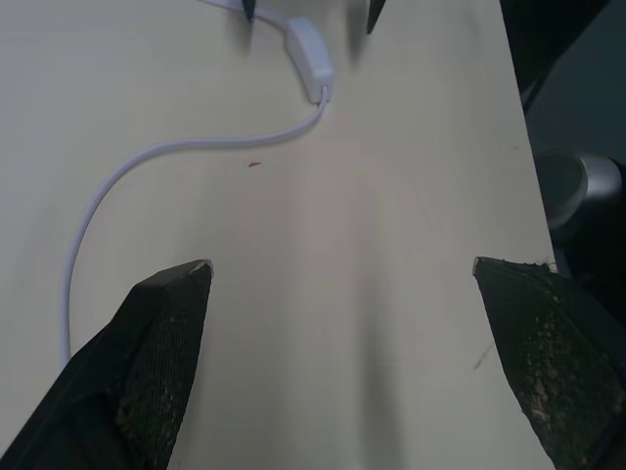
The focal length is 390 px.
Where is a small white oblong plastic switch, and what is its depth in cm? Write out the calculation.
Position in the image: (307, 49)
Endpoints: (292, 18), (329, 99)
Span in pixels = √((329 − 292)² + (99 − 18)²) = 89 px
True span ≈ 5.8 cm
Depth = focal length × true span / span in pixels = 390 × 5.8 / 89 = 25.4 cm
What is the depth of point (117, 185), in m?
0.206
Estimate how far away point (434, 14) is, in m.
0.284
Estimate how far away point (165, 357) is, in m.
0.072
